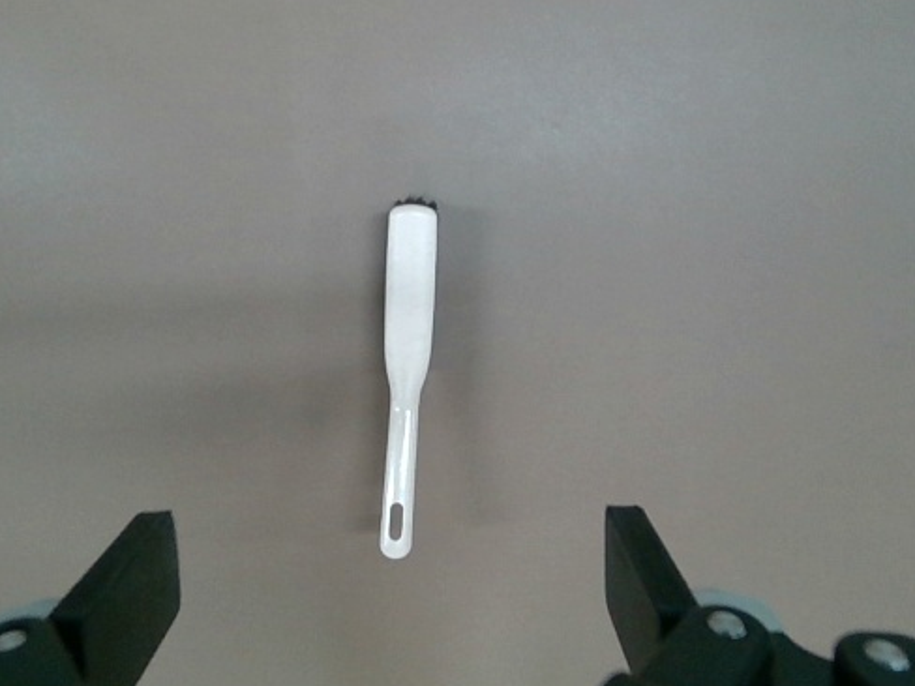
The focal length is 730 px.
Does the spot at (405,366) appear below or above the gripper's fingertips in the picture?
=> above
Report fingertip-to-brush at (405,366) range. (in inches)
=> 16.2
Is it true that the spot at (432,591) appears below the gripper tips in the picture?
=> yes
